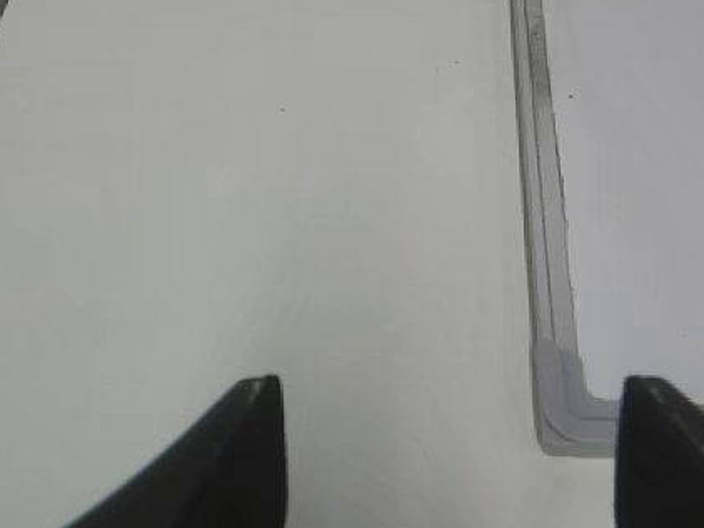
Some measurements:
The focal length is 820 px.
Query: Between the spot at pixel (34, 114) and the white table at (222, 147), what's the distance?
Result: 123 mm
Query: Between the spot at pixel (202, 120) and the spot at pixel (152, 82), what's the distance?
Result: 50 mm
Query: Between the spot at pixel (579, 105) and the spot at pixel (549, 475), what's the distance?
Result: 220 mm
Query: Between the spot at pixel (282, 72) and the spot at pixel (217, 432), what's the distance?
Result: 435 mm
